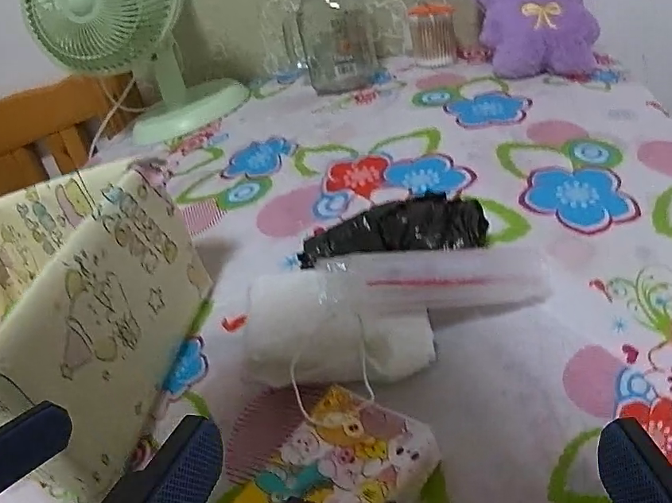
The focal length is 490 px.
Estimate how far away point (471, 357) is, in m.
0.227
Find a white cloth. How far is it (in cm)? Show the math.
Position in the image: (300, 338)
Edges: (244, 330), (429, 324)
Apparent size = √((429 - 244)² + (330 - 324)²) = 185 px
Physical size ≈ 8.5 cm
Depth = focal length × physical size / apparent size = 490 × 8.5 / 185 = 22.5 cm
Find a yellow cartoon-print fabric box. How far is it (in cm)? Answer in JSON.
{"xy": [65, 292], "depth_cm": 16.8}
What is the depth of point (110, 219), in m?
0.201
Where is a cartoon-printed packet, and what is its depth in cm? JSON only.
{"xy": [362, 461], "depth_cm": 17.0}
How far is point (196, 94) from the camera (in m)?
0.605
